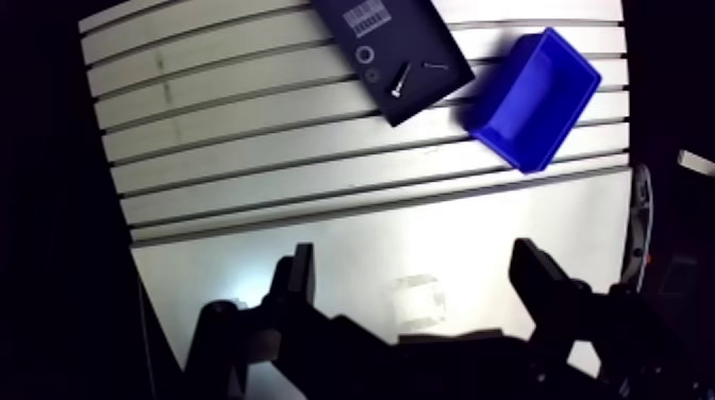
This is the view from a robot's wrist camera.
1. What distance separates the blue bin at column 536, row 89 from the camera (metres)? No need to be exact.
Maybe 0.50 metres.
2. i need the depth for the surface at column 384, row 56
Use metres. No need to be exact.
Roughly 0.49 metres from the viewpoint.
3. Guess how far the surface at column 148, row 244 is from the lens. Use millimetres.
Estimated at 565 millimetres.
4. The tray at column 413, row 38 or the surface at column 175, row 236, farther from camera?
Looks like the surface at column 175, row 236.
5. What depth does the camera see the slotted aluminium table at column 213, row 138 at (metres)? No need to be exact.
Depth: 0.53 metres.
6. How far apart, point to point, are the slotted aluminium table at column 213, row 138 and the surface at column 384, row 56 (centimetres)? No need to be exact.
They're about 25 centimetres apart.
